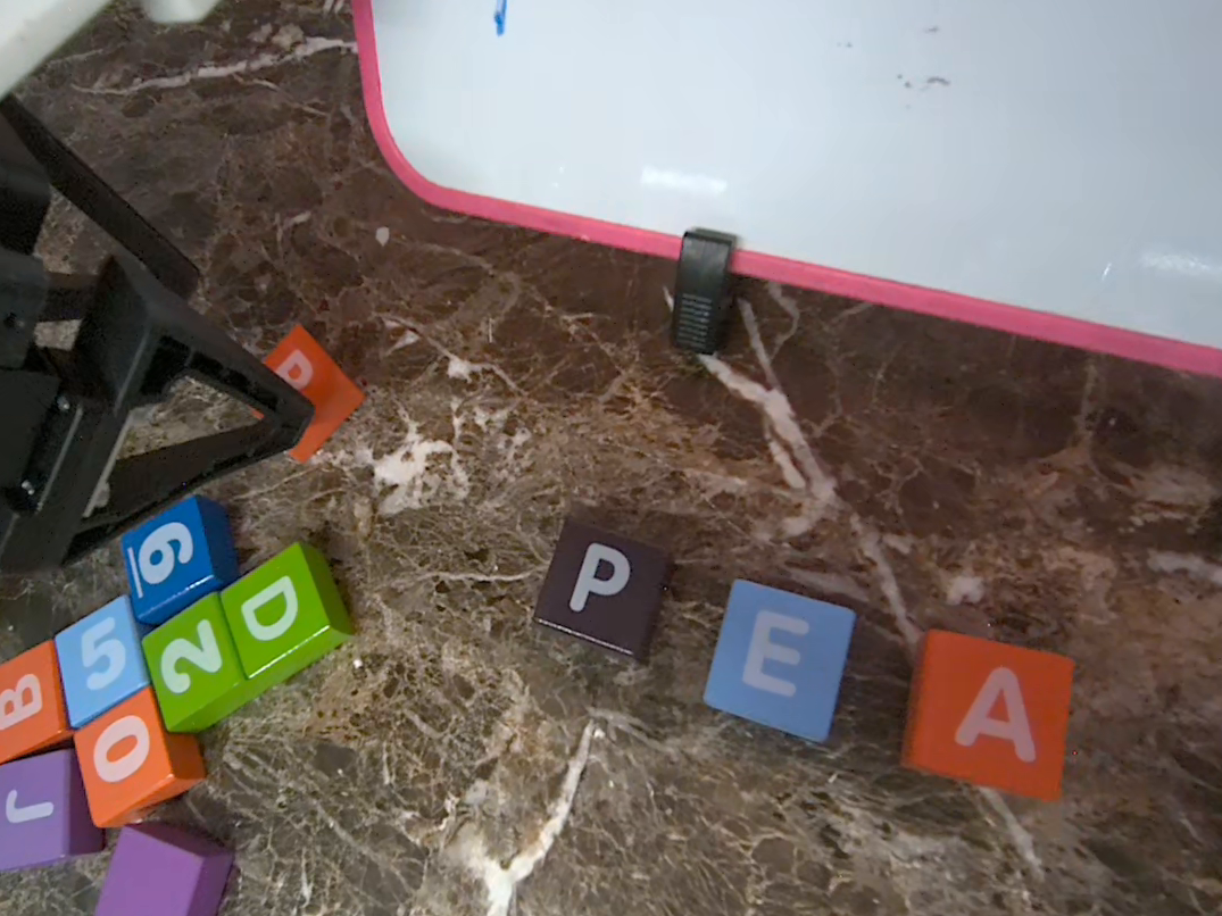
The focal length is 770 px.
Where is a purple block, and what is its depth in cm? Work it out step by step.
Location: (166, 880)
Endpoints: (106, 878), (216, 912)
Apparent size = sqrt((216 - 106)^2 + (912 - 878)^2) = 115 px
Physical size ≈ 3.3 cm
Depth = focal length * physical size / apparent size = 770 * 3.3 / 115 = 22.1 cm
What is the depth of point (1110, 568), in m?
0.19
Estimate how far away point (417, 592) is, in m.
0.23
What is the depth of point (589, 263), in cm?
24.7
